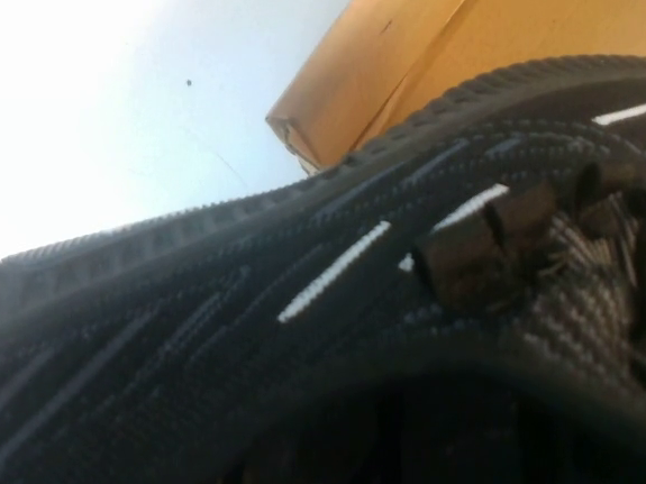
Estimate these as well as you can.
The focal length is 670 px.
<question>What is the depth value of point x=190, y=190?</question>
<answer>38.1cm</answer>
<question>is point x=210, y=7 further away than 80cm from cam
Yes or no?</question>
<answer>No</answer>
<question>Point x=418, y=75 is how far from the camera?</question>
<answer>35.9cm</answer>
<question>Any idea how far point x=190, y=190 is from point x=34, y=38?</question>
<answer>12.8cm</answer>
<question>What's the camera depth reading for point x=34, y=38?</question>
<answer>39.6cm</answer>
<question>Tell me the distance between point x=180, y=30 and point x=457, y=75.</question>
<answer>15.8cm</answer>
